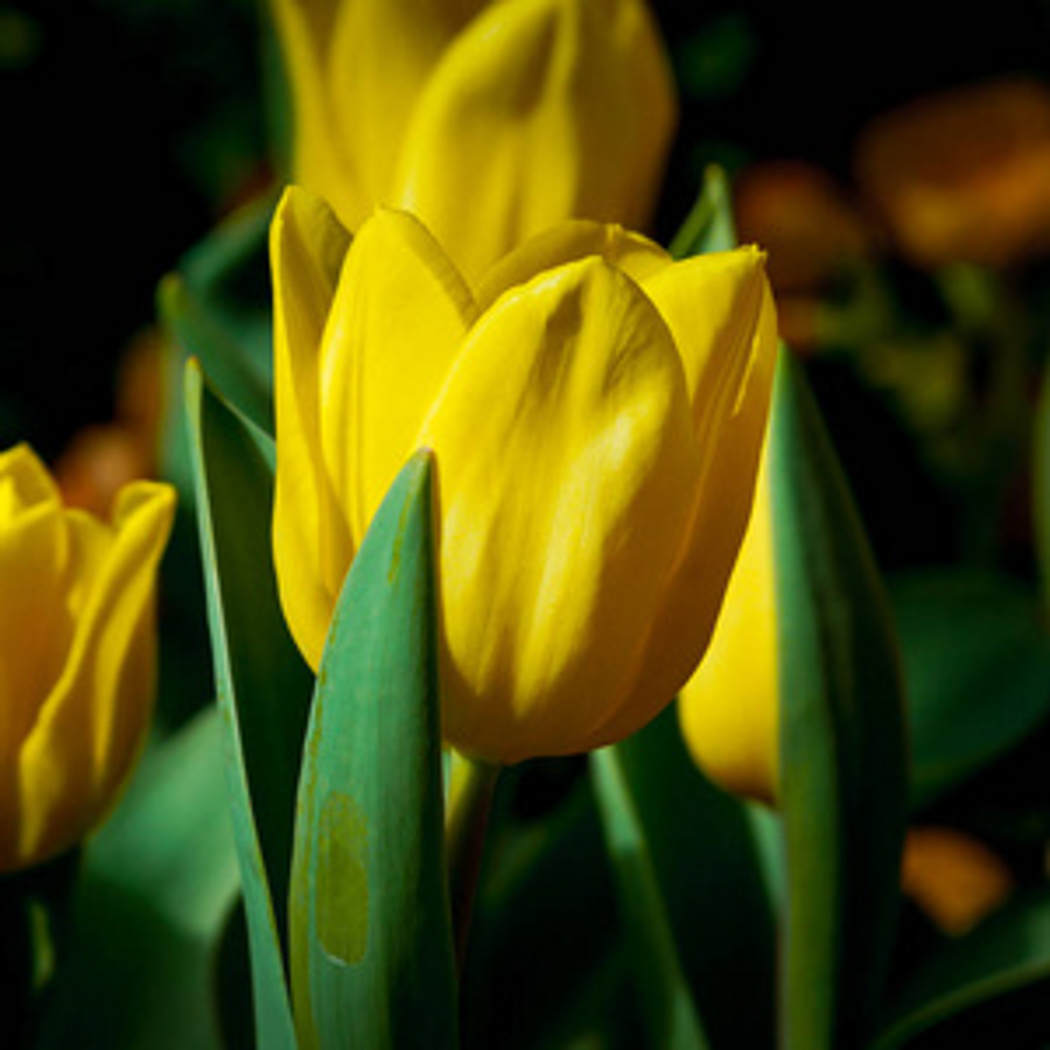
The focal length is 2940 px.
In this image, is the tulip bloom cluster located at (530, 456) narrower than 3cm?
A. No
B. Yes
A
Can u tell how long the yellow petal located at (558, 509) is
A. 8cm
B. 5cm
B
